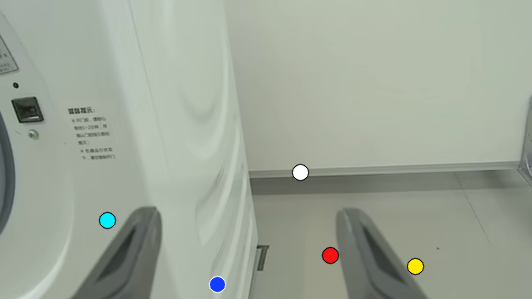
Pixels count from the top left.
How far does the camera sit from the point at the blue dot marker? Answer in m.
About 0.542m.
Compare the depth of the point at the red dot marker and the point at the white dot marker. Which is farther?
The point at the white dot marker.
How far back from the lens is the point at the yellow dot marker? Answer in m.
About 0.815m.
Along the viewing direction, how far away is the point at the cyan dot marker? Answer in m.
About 0.368m.
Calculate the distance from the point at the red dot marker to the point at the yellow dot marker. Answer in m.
About 0.151m.
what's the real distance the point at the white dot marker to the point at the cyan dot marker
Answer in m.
About 0.694m.
